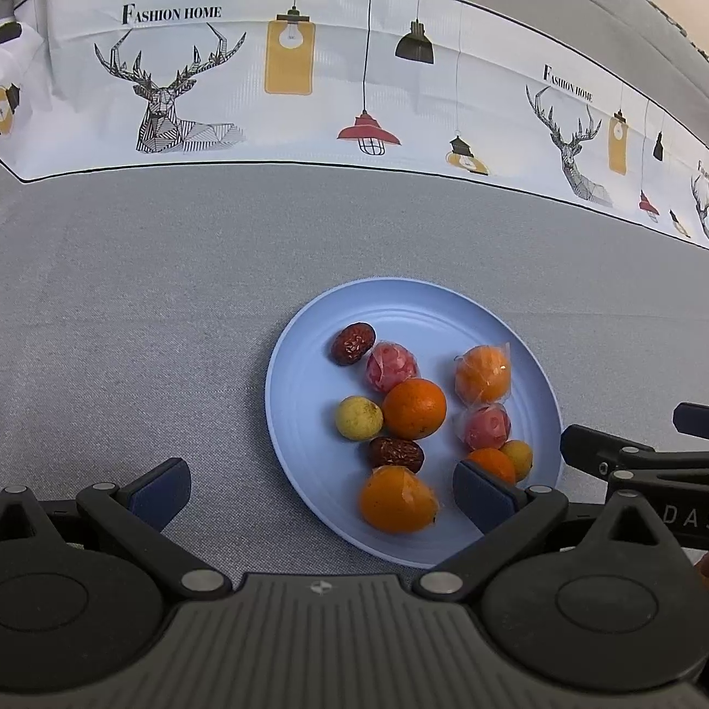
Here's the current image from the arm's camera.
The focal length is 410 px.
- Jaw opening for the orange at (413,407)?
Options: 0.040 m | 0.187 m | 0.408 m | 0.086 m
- 0.040 m
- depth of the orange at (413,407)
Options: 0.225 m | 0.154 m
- 0.225 m
